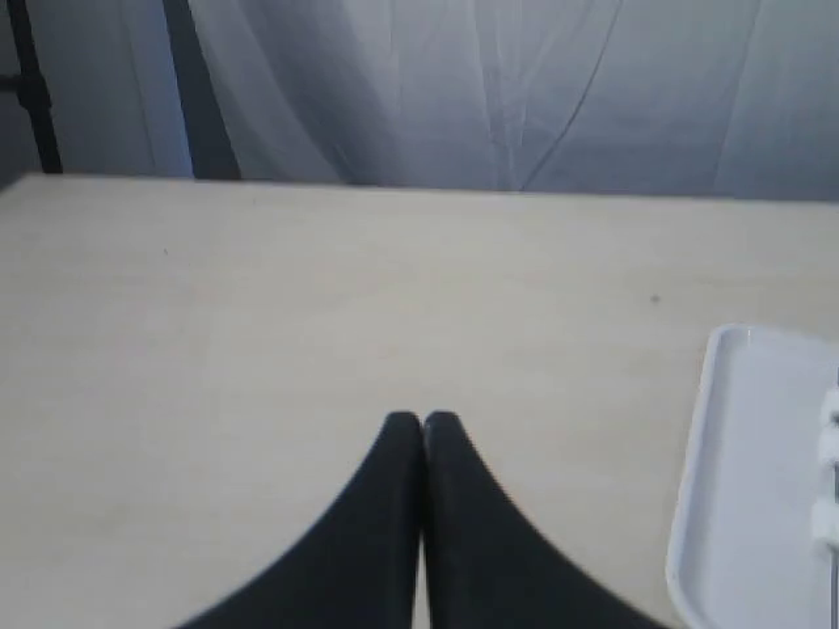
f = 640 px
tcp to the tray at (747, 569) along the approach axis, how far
142 millimeters

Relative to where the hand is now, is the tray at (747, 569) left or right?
right

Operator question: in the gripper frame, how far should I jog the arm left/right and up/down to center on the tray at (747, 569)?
155 millimeters to the right / 163 millimeters down

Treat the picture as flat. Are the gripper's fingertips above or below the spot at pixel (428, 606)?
above

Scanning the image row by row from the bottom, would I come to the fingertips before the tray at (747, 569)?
no

